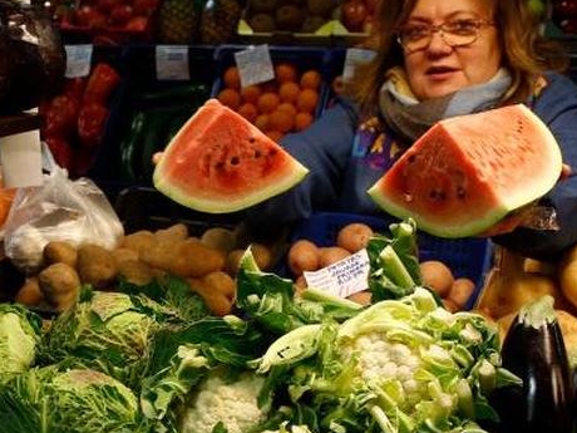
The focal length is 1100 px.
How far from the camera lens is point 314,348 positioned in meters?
1.81

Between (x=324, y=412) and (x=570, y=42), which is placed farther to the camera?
(x=570, y=42)

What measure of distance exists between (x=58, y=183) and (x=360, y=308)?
1.40 m

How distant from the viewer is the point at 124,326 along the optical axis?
2124mm

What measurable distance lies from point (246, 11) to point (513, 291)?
3388 millimetres

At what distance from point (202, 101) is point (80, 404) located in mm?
3755

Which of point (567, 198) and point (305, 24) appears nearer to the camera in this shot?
point (567, 198)

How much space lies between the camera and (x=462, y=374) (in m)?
1.82

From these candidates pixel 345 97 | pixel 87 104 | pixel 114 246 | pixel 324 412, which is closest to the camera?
pixel 324 412

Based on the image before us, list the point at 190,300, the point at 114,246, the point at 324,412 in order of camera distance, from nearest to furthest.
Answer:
the point at 324,412 < the point at 190,300 < the point at 114,246

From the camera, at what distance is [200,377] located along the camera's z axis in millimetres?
1864

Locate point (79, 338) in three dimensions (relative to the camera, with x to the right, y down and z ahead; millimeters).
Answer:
(-404, 236, 2086)

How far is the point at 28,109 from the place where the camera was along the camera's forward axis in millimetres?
2627

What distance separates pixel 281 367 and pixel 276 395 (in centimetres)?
8

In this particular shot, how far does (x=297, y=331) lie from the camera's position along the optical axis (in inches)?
72.8

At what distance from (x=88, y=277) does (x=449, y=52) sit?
1227 mm

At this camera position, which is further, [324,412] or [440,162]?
[440,162]

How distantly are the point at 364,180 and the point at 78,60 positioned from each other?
278cm

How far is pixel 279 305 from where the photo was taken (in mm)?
1916

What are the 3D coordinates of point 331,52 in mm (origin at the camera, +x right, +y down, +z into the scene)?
(192, -758, 5170)

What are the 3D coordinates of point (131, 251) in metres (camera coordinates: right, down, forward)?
(-0.42, 0.09, 2.88)

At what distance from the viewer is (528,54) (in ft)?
10.8

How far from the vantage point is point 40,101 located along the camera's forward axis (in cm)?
264
